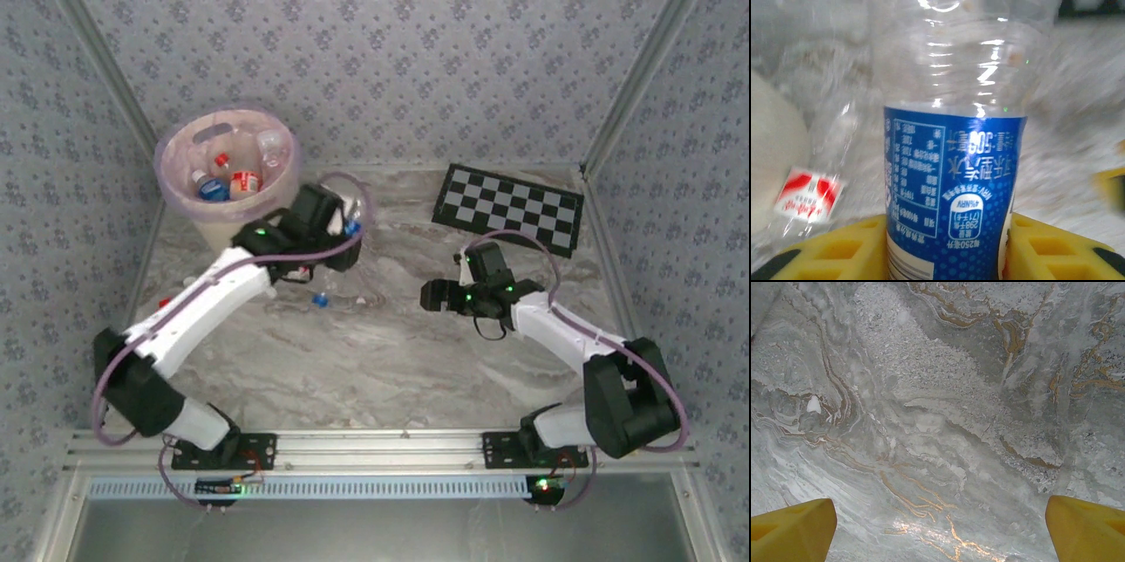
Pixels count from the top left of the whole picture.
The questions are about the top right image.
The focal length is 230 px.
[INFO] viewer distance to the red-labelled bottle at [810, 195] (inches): 10
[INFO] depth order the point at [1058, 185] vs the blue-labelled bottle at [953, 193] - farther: point at [1058, 185]
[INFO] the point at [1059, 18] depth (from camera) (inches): 15
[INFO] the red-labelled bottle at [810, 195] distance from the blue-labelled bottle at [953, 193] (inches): 9
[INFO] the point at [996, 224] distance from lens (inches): 3
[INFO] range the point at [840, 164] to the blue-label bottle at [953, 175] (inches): 12
